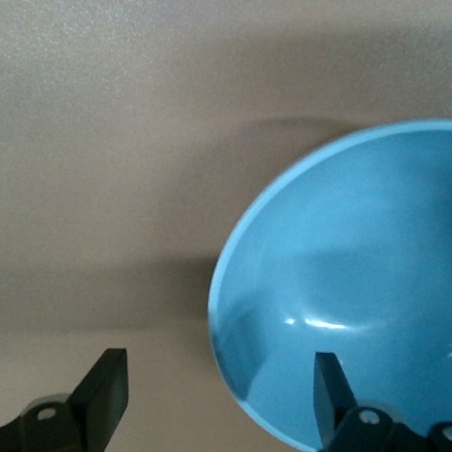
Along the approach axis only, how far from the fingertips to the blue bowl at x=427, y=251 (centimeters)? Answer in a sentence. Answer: The forward offset of the blue bowl at x=427, y=251 from the gripper's fingertips along the gripper's pointing direction is 3.4 cm.
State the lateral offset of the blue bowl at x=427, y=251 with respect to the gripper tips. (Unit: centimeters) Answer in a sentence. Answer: The side-to-side move that centers the gripper on the blue bowl at x=427, y=251 is 9.1 cm right.
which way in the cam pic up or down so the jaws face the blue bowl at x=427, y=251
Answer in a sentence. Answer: In my own camera frame, to point at the blue bowl at x=427, y=251 I have to go up.
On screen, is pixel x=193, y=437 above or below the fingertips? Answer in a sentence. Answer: In the picture, pixel x=193, y=437 is below the fingertips.
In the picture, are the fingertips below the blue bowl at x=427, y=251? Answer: Yes.
